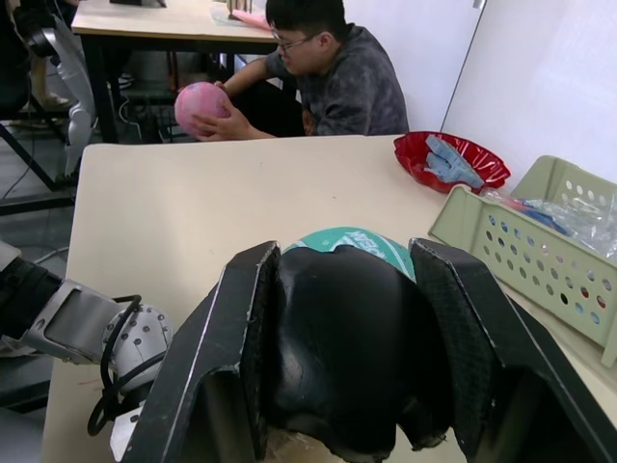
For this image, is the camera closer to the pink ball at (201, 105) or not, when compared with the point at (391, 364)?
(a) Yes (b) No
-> (b) No
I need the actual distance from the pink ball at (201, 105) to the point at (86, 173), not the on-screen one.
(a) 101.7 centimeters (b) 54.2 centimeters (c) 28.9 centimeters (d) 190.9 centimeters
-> (b) 54.2 centimeters
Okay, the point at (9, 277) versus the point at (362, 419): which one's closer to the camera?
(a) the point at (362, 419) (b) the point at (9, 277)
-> (a) the point at (362, 419)
